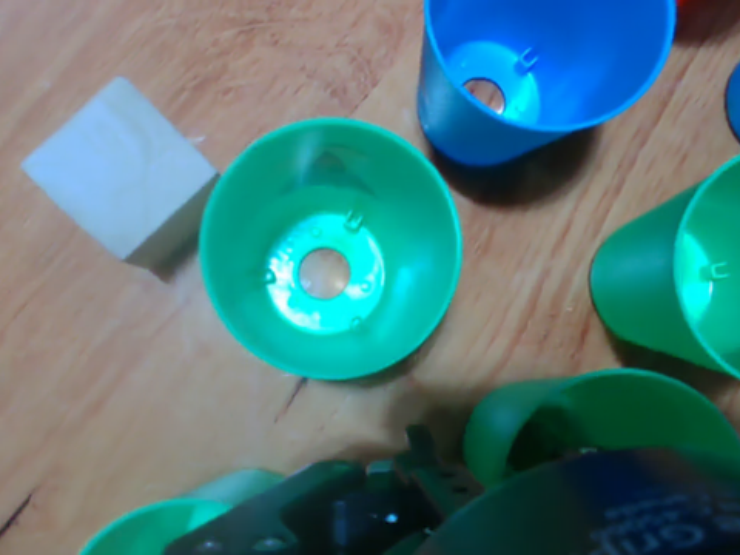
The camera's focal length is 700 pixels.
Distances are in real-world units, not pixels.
The distance separating pixel x=299, y=26 and pixel x=80, y=36 is roughly 3.6 in.
The segment joining pixel x=262, y=28 and pixel x=648, y=293 has a length of 7.5 in.
Depth-wise, of pixel x=242, y=355 and pixel x=648, y=293, the nearer is pixel x=648, y=293.
A straight line from pixel x=8, y=381 to pixel x=242, y=355 would be 3.7 in long.
From the lens, pixel x=181, y=68 is about 11.6 in away.
